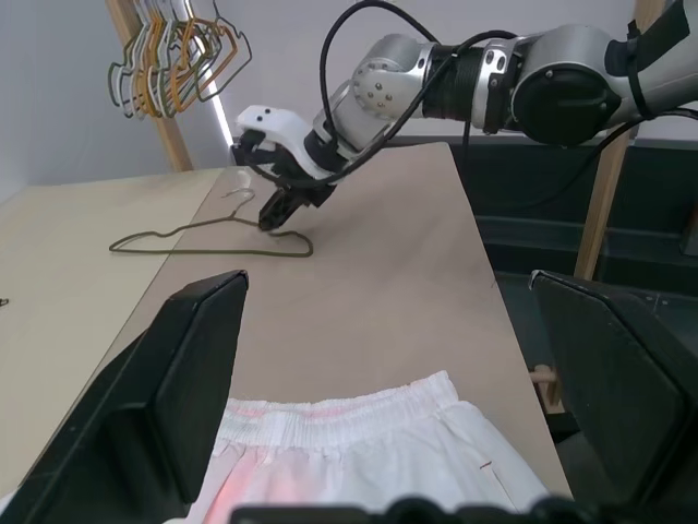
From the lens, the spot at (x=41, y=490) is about 2 in away.
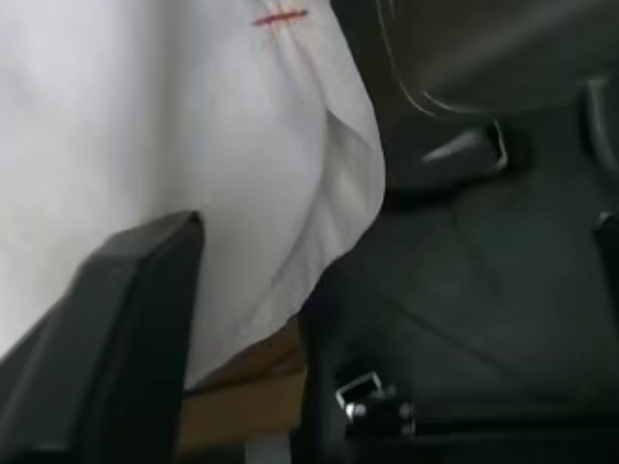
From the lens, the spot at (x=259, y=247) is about 5 in away.
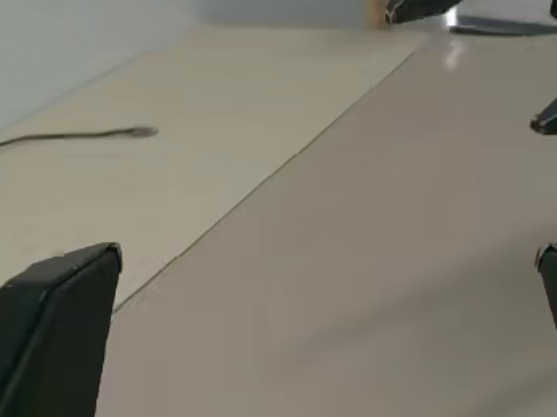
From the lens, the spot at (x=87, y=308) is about 3 in away.
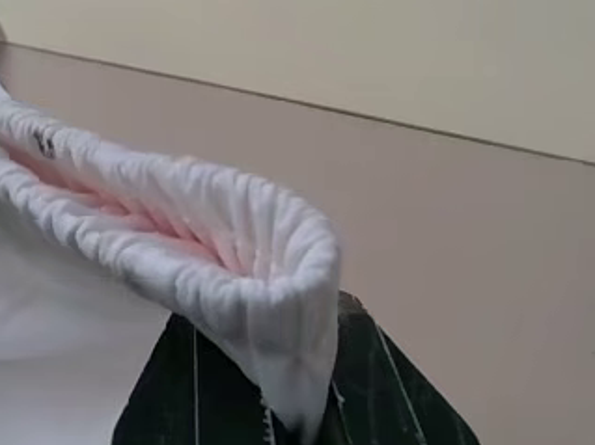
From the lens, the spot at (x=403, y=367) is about 3 in away.
